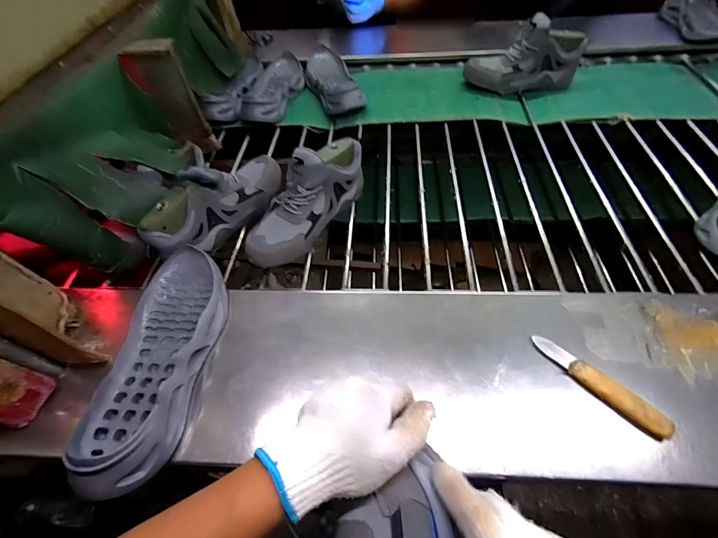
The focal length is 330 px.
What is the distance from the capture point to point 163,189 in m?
0.582

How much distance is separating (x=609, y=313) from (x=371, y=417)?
0.402m

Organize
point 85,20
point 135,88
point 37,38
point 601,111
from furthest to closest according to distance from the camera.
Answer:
point 601,111
point 135,88
point 85,20
point 37,38

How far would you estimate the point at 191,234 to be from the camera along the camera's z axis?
550 millimetres

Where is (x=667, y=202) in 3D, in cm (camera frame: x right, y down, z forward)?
(60.8, -13.2, 65.2)

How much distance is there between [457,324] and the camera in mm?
465

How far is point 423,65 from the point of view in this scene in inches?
39.37

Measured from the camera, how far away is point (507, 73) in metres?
0.859

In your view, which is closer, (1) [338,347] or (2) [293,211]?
(1) [338,347]

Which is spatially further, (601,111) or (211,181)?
(601,111)

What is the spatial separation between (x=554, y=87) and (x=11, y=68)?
3.560 ft

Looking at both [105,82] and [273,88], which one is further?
[273,88]

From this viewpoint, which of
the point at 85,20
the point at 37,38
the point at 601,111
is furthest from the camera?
the point at 601,111

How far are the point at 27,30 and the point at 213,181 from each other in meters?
0.309

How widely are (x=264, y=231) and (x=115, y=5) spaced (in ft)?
1.711

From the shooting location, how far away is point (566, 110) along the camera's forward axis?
2.770 ft

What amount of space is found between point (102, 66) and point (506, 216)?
104.8cm

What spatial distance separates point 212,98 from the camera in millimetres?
834

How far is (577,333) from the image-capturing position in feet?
1.500

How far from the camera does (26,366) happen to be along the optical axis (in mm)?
412

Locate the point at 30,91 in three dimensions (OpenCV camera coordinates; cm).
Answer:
(-47.4, -25.6, 47.8)

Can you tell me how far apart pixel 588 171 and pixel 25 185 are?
3.229ft

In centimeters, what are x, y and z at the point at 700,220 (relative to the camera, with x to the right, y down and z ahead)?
(60.0, -8.5, 58.1)
